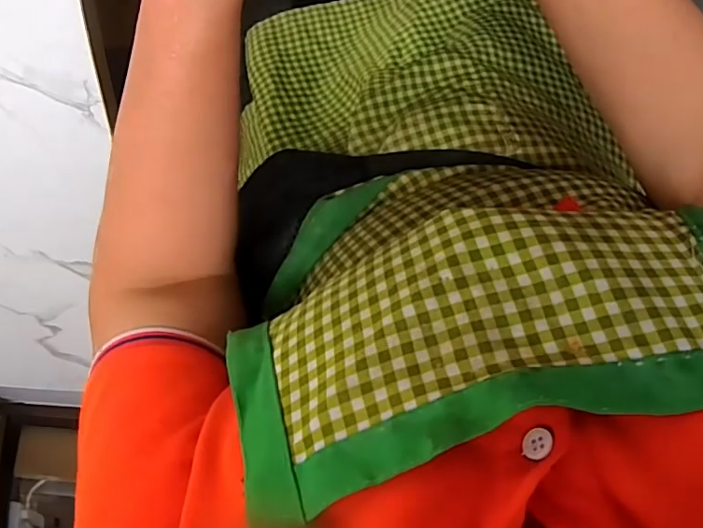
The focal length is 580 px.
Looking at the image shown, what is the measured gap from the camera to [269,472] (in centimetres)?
20.9

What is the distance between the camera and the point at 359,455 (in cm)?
19.6

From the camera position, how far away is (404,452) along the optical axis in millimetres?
188

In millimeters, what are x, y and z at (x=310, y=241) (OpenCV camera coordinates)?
(-27, -15, 378)

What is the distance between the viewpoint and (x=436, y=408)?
0.642ft

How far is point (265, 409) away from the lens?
0.23m

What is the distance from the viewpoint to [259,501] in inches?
7.97

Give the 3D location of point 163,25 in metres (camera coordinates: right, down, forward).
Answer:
(-0.101, -0.123, 0.274)

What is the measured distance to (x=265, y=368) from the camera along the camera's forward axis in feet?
0.81

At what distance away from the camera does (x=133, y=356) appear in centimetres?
28.3

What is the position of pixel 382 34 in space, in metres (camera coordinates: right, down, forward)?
(0.033, -0.235, 0.562)

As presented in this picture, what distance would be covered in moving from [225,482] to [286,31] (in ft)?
1.67

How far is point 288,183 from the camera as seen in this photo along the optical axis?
39.8 centimetres
